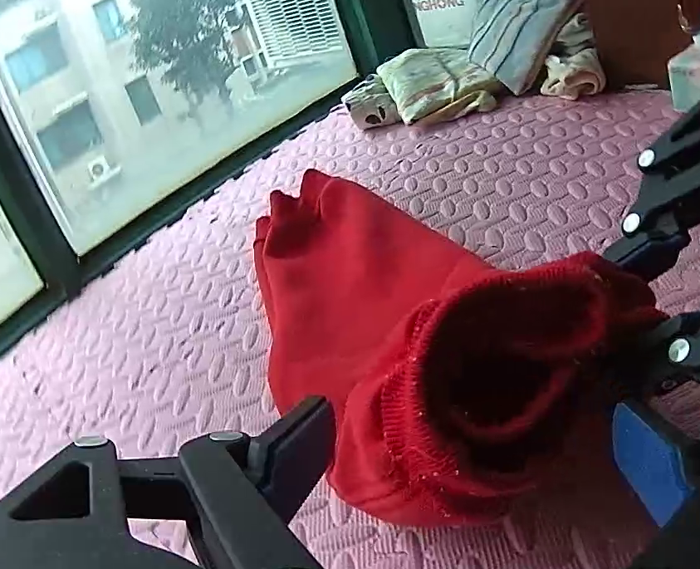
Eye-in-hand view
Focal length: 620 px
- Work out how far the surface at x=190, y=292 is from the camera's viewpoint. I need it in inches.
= 23.3
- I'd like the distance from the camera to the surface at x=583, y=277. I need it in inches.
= 6.4
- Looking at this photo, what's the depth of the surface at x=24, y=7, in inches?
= 25.7
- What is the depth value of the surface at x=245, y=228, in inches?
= 26.5
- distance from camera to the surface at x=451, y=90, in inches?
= 28.1
